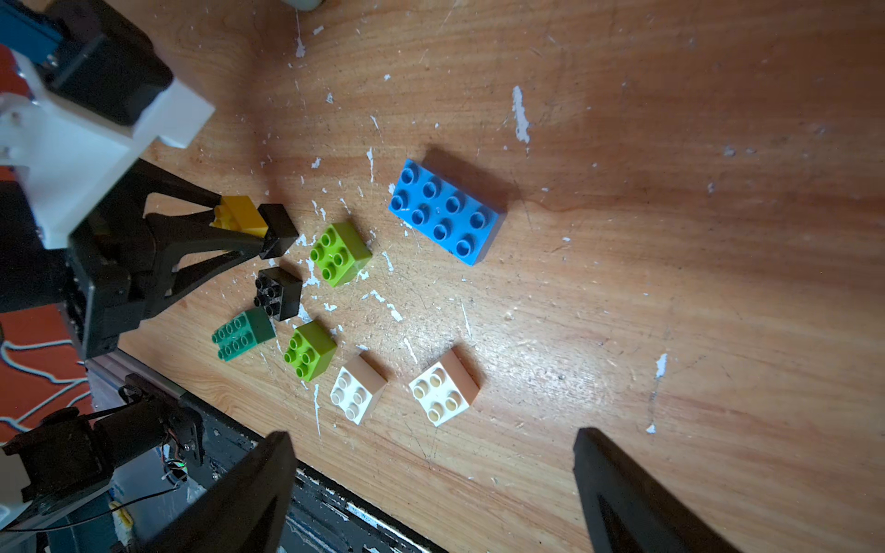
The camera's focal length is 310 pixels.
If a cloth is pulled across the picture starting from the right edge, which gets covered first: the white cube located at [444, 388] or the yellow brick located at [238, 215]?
the white cube
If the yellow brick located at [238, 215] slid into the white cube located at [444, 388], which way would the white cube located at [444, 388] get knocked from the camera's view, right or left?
right
